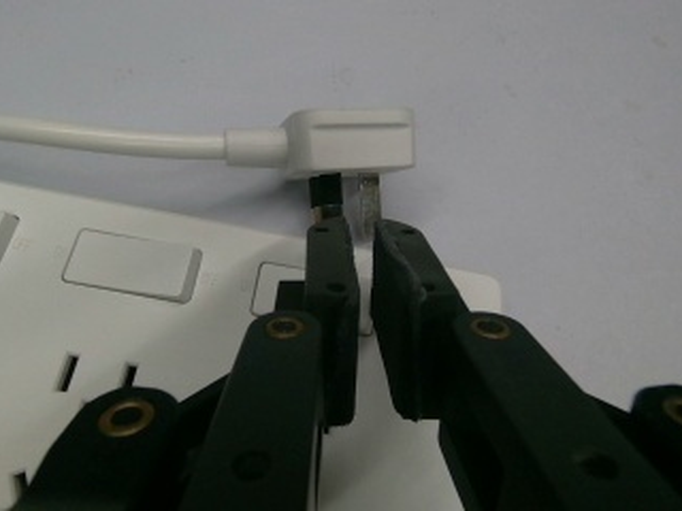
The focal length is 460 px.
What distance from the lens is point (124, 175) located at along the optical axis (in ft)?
0.467

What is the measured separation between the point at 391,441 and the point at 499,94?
141 mm

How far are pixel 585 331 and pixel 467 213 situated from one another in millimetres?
52

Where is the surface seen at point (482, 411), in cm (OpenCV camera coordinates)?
(1.9, 2.1, 6.2)

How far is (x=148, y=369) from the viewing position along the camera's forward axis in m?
0.099

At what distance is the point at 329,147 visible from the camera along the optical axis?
0.120 metres

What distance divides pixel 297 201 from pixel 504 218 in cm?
7.1

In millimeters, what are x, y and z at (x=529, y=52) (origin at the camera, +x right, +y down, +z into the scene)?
(79, -85, 195)

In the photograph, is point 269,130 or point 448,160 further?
point 448,160

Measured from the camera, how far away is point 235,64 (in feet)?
0.545

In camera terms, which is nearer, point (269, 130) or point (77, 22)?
point (269, 130)

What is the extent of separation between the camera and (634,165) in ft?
0.589

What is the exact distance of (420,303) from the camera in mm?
76

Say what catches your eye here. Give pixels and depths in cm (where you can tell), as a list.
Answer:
- white cable (45, 133)
- white plug (352, 139): 12.2 cm
- white power strip (37, 320): 9.9 cm

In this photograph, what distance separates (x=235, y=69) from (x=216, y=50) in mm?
11

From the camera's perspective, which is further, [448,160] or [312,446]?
[448,160]

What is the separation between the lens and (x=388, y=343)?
0.283ft

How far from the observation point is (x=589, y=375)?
5.60 inches
